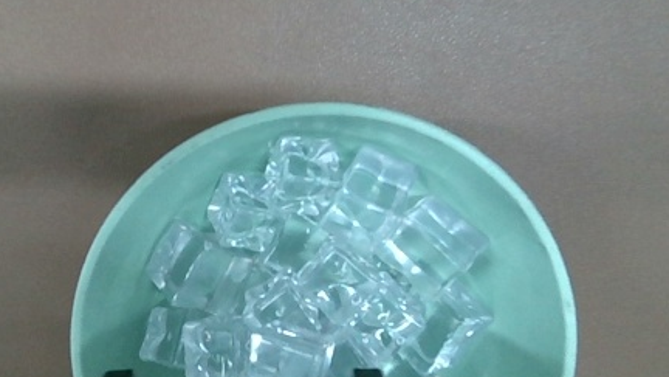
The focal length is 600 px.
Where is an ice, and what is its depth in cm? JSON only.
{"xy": [431, 245], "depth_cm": 18.0}
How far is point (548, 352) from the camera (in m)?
0.161
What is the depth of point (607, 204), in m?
0.205
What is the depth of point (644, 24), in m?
0.195
